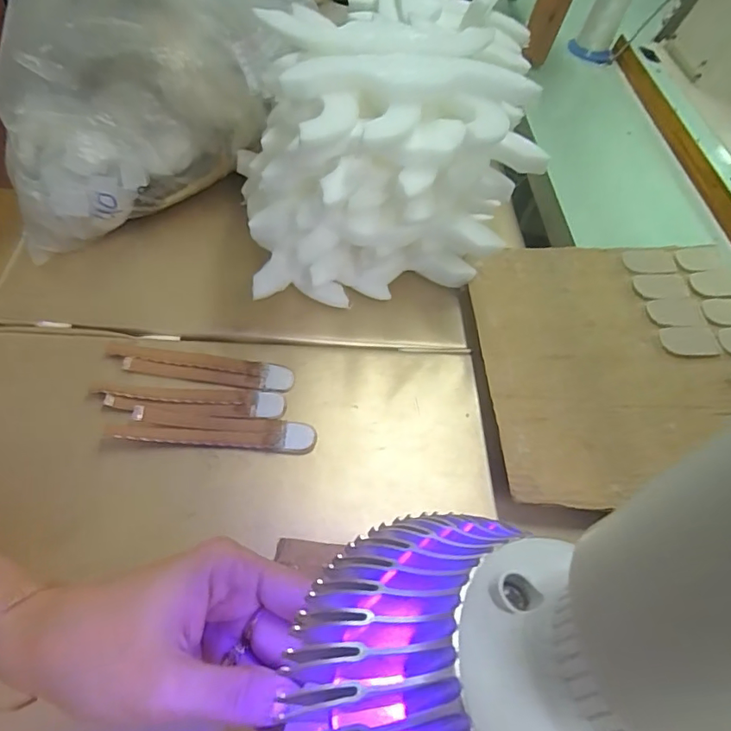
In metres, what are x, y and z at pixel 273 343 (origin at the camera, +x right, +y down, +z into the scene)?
(-0.084, -0.021, 0.461)

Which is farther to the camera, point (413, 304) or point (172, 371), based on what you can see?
point (413, 304)

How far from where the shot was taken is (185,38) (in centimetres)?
43.8

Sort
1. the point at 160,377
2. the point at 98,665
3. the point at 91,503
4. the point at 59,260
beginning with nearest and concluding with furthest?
the point at 98,665
the point at 91,503
the point at 160,377
the point at 59,260

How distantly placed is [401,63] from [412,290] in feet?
0.65

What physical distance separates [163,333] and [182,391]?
7.2 centimetres

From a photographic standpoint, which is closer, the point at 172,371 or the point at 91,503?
the point at 91,503

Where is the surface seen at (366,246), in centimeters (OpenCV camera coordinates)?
(0.1, -10.7, 45.7)

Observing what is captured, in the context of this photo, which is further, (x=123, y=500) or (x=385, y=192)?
(x=385, y=192)

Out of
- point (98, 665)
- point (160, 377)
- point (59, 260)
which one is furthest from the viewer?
point (59, 260)

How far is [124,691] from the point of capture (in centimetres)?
18.2

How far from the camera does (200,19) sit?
432mm

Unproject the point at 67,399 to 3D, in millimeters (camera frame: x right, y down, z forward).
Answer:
(-232, 26, 391)

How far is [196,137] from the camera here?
493 millimetres

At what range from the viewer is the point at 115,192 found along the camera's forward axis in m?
0.47

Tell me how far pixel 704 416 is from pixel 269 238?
39.1 cm

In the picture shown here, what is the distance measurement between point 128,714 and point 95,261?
1.389 feet

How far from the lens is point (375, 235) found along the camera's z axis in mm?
436

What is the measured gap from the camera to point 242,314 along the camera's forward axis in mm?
478

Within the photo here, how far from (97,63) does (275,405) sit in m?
0.36

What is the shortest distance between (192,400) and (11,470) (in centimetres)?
13.2

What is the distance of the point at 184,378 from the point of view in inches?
16.60

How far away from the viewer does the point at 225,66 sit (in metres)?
0.46
